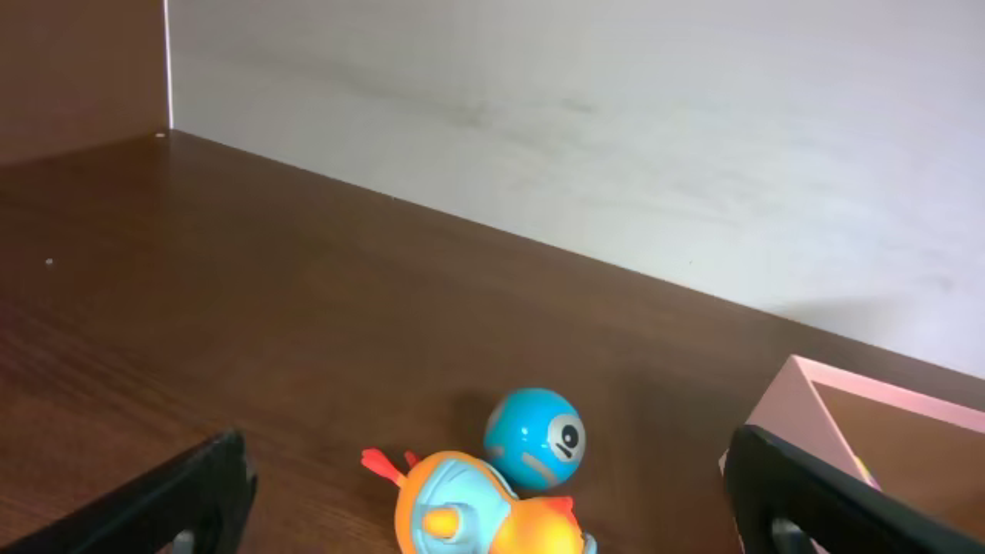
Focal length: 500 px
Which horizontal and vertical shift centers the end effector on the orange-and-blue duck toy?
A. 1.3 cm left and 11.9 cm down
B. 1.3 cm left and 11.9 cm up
A
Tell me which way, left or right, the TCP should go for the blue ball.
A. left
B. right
B
